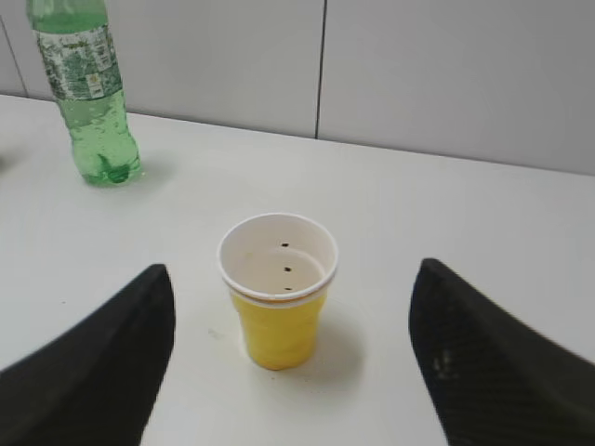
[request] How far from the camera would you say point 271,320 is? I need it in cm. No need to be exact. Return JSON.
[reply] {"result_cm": 25}
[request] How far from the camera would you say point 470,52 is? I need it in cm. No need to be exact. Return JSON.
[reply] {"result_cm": 44}
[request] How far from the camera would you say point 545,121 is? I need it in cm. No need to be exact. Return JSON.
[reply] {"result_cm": 47}
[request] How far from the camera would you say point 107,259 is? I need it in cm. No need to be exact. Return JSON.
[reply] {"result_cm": 37}
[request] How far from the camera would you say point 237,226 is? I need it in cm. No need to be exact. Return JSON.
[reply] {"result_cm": 28}
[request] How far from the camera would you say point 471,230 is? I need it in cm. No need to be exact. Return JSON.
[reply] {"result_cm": 41}
